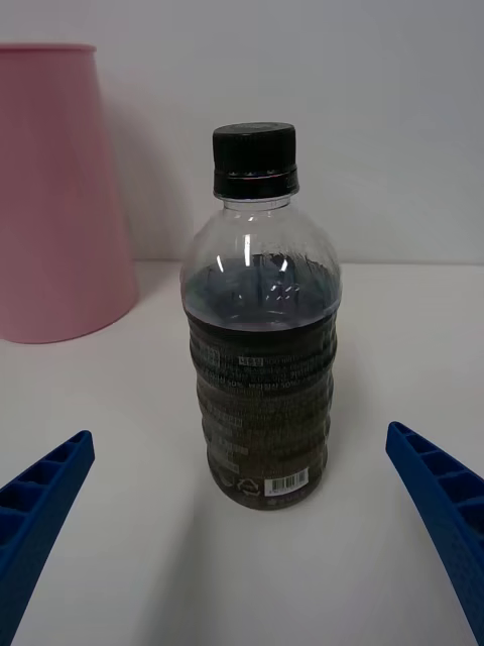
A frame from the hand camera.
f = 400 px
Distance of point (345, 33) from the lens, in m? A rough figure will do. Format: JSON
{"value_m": 0.35}
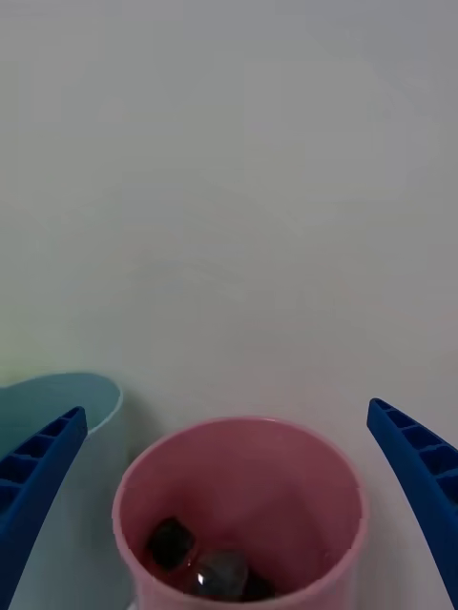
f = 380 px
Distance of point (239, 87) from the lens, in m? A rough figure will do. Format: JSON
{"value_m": 0.29}
